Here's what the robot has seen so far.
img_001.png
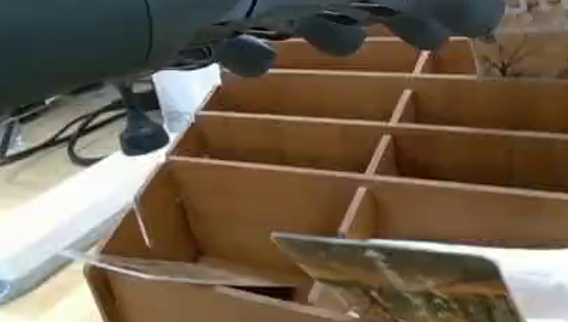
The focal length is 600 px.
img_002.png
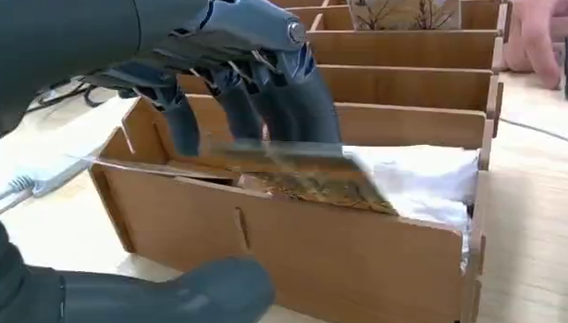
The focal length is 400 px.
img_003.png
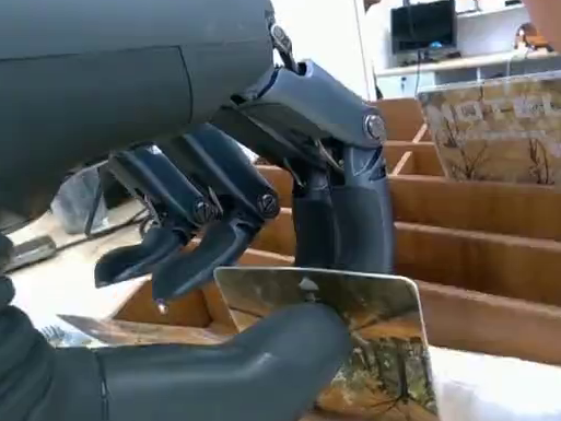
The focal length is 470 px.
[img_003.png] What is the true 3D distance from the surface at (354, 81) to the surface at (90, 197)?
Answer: Measured point to point, the surface at (354, 81) and the surface at (90, 197) are 37.2 centimetres apart.
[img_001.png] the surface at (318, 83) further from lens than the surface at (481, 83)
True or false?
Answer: true
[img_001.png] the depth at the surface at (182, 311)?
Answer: Looking through the camera, the surface at (182, 311) is about 22.2 centimetres away.
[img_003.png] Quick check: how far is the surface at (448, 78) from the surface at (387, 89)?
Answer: Taking depth into account, the surface at (448, 78) and the surface at (387, 89) are 38.9 centimetres apart.
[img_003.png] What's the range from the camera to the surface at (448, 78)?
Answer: In camera coordinates, the surface at (448, 78) has a depth of 256.6 centimetres.
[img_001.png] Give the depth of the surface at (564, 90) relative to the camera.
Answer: Seen from the camera, the surface at (564, 90) lies at a depth of 20.9 centimetres.
